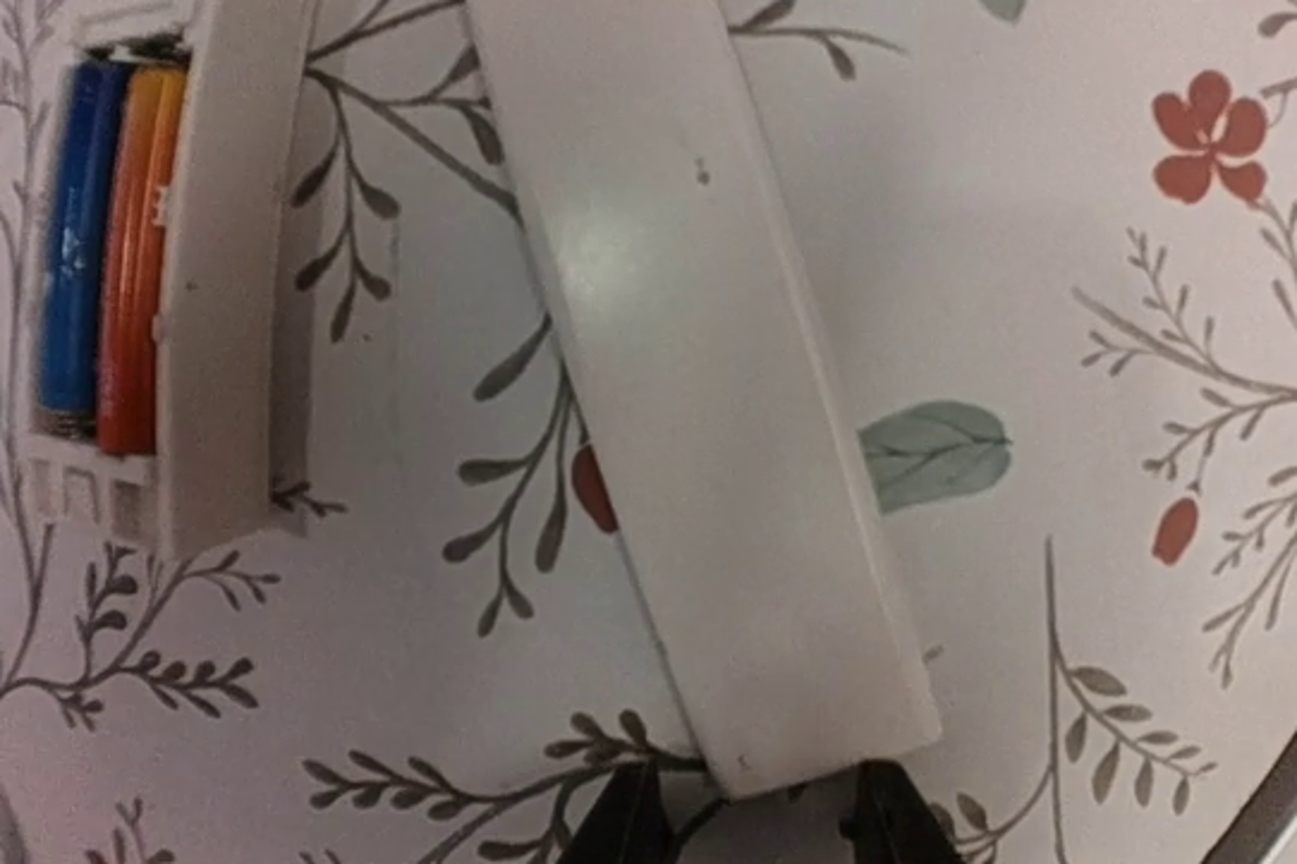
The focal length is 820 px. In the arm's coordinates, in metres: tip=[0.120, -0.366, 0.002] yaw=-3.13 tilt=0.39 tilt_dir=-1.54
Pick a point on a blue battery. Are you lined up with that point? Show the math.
Blue battery: at (87, 163)
Where the gripper would land: (761, 801)
Error right in the picture ≈ -0.078 m
Error up in the picture ≈ 0.079 m
Picture right, in the arm's axes = (cos(yaw), sin(yaw)) = (cos(-3.13), sin(-3.13)) = (-1.000, -0.012)
Picture up, in the arm's axes = (-sin(yaw), cos(yaw)) = (0.012, -1.000)
Move = error right · picture right + error up · picture up = -0.078 · (-1.000, -0.012) + 0.079 · (0.012, -1.000) = (0.079, -0.078) m
Goal = tip + move = (0.120, -0.366) + (0.079, -0.078) = (0.199, -0.444) m
Distance to move = √(0.079² + (-0.078)²) = 0.111 m
Lined up (within 0.02 m)? 0.111 ≥ 0.02, so no
